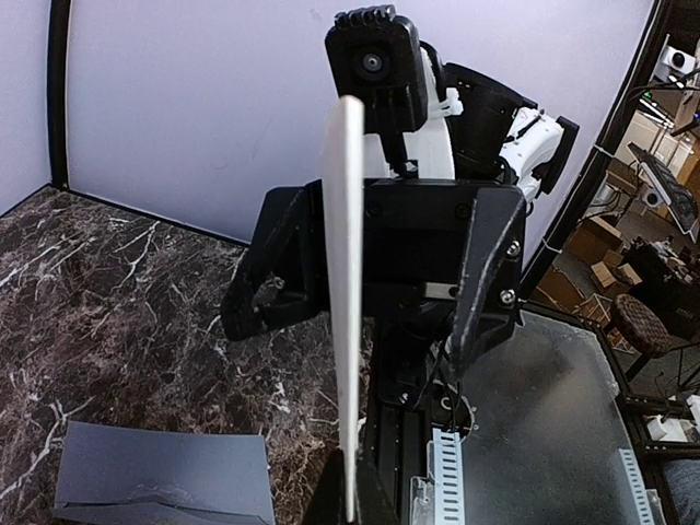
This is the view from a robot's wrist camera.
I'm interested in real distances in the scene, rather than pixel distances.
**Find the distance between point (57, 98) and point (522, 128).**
Close to 32.4 inches.

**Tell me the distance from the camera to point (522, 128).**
Approximately 14.8 inches.

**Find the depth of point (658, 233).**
133.0 inches or so.

